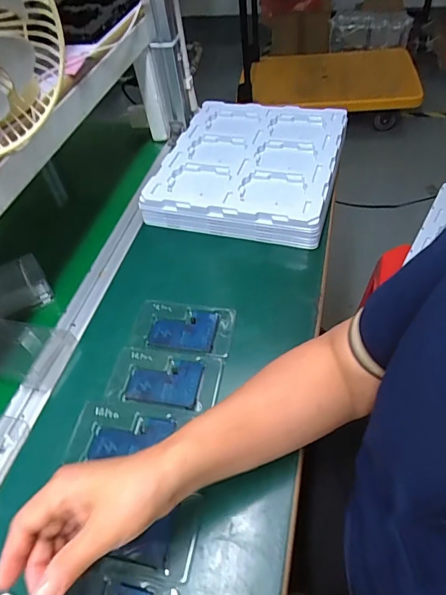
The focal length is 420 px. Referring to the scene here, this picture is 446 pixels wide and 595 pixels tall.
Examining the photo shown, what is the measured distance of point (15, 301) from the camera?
0.571 meters

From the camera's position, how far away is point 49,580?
278 millimetres

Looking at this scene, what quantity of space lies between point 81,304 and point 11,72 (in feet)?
0.951

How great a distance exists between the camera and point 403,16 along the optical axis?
2166 mm

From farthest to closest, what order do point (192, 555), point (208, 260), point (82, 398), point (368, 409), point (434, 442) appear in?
point (208, 260)
point (82, 398)
point (368, 409)
point (192, 555)
point (434, 442)

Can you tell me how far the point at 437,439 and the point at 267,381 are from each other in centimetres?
16.8

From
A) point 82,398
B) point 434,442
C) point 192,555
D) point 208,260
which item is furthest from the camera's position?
point 208,260

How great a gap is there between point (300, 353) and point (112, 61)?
1.646ft

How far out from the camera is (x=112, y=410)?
0.467m

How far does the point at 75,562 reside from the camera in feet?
0.925

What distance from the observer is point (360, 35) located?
2.209m

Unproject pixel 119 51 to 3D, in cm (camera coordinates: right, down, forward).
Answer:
(-15.4, -36.4, 62.0)

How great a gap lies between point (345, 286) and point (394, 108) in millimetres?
1125

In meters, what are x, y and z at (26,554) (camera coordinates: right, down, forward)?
(-0.142, 0.185, 0.303)

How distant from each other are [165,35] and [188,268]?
1.450 ft

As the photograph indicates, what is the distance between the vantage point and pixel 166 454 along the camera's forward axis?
1.057 feet

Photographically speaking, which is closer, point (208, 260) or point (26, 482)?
point (26, 482)

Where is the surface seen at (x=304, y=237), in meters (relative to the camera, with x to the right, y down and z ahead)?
(0.118, -0.087, 0.606)

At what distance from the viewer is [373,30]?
7.203 ft

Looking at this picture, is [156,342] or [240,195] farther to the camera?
[240,195]

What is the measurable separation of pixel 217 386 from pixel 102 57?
0.474 m

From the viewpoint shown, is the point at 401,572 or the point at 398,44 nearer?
the point at 401,572

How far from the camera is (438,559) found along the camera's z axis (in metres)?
0.236
